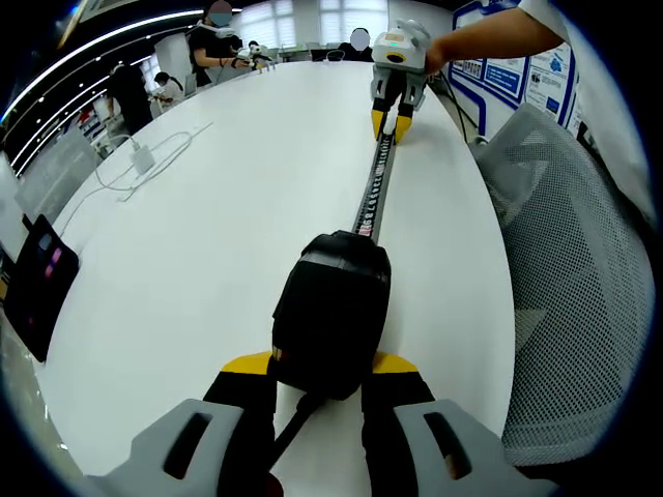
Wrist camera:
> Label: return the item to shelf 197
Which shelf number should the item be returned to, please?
Shelf 197
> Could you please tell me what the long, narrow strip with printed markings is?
A tape measure's blade
> Between the surface at (386, 230) and the surface at (213, 304), what's the distance? No need to be exact. Write numbers in words.
Seventeen centimetres
> How far is the blade near (373, 191) from me, looking through this camera? No need to be exact. Write numbers in words.
Twenty-two centimetres
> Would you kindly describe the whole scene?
A gripper in the foreground holds a black tape measure over a white table, while a second gripper held by a person pulls out the end of the tape. A white cable and a dark, flat object lie on the left side of the table, and a grey mesh chair is on the right. Several people are in the background of the bright room.
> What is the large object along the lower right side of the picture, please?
A grey mesh chair
> Now find how far the spot near (332, 312) is from the blade near (373, 191). No need to be exact. Write numbers in words.
Eighteen centimetres
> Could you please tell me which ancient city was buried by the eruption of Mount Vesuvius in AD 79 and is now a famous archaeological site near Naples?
The city was Pompeii.
> distance camera the spot near (332, 312)
No need to be exact. Write numbers in words.
Seven centimetres
